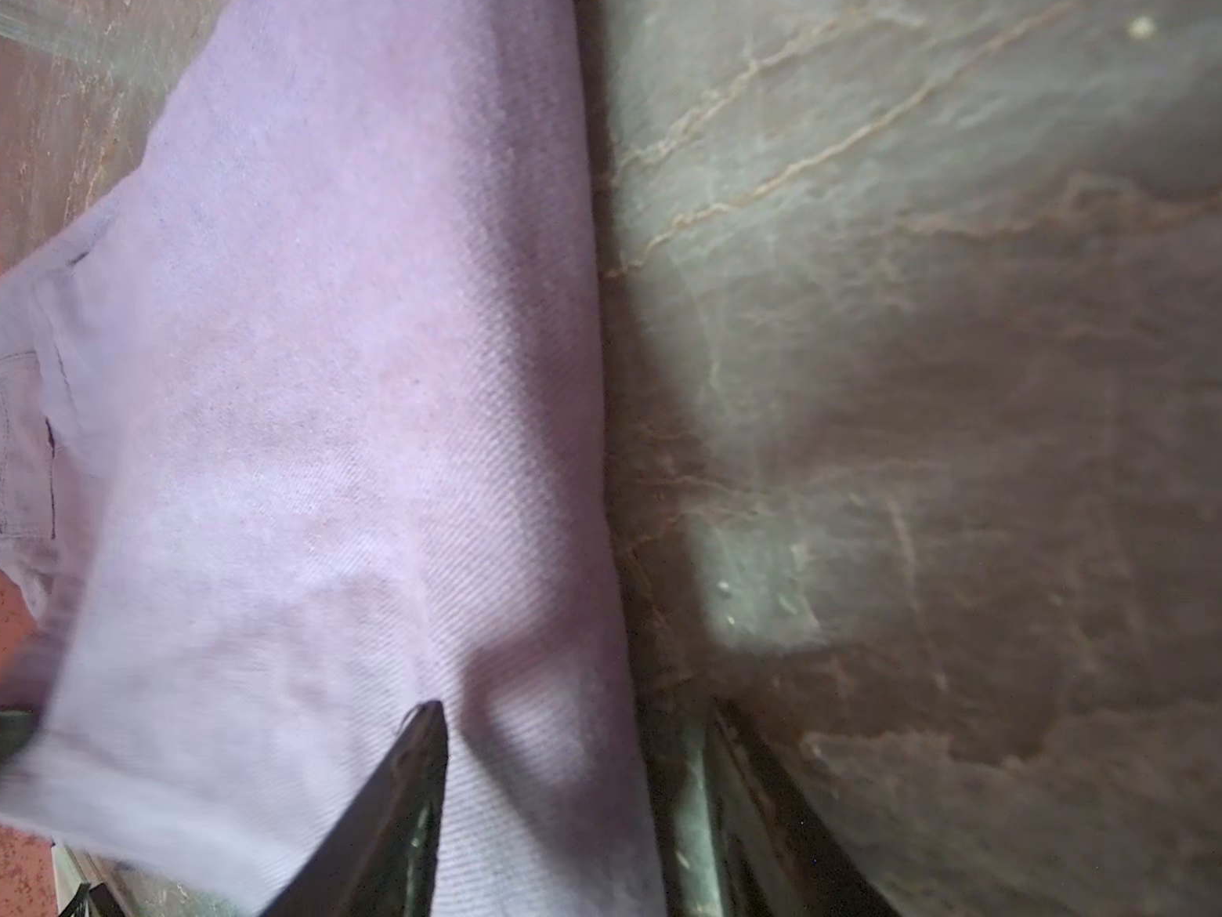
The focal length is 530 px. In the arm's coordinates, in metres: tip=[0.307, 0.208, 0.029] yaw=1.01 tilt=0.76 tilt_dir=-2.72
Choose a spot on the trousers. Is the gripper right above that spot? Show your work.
Trousers: pixel (314, 385)
Where the gripper would land: (572, 738)
Offset right in the picture ≈ -0.063 m
Offset up in the picture ≈ 0.059 m
Picture right, in the arm's axes = (cos(yaw), sin(yaw)) = (cos(1.01), sin(1.01)) = (0.532, 0.847)
Picture up, in the arm's axes = (-sin(yaw), cos(yaw)) = (-0.847, 0.532)
Move = offset right × picture right + offset up × picture up = -0.063 × (0.532, 0.847) + 0.059 × (-0.847, 0.532) = (-0.083, -0.022) m
Goal = tip + move = (0.307, 0.208) + (-0.083, -0.022) = (0.224, 0.186) m
Length of the move = √((-0.083)² + (-0.022)²) = 0.086 m
Lined up (within 0.02 m)? 0.086 ≥ 0.02, so no
